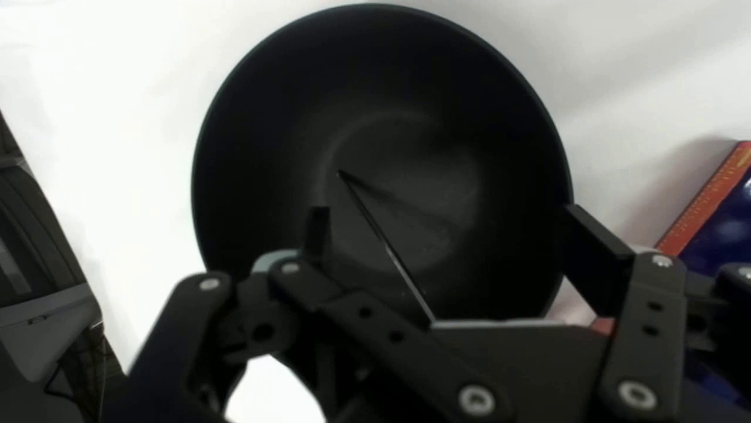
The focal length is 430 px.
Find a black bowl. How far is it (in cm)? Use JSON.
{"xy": [374, 93], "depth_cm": 22.9}
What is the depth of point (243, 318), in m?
0.111
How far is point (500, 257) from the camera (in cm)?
21.6
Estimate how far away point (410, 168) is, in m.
0.238
